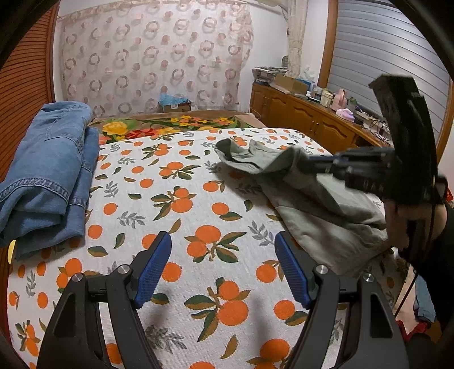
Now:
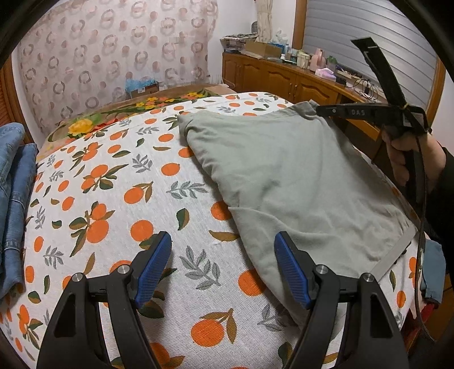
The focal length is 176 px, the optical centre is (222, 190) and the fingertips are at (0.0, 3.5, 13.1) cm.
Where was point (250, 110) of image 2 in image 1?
[285, 143]
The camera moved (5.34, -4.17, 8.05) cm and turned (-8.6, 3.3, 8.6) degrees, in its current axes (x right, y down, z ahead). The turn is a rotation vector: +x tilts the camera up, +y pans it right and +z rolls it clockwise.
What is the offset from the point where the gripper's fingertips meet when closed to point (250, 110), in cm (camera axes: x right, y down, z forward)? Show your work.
Same point in image 1: (285, 143)
Lens distortion: too large to triangulate
Depth by eye ≈ 29.1 cm
Right of the camera ≈ 5.1 cm
Down from the camera ≈ -14.5 cm
From the fingertips = (right, down, depth) - fingertips = (5.1, -14.5, 29.1) - (0.0, 3.5, 13.1) = (5.1, -18.0, 16.0) cm
Is that point where the fingertips would close? no
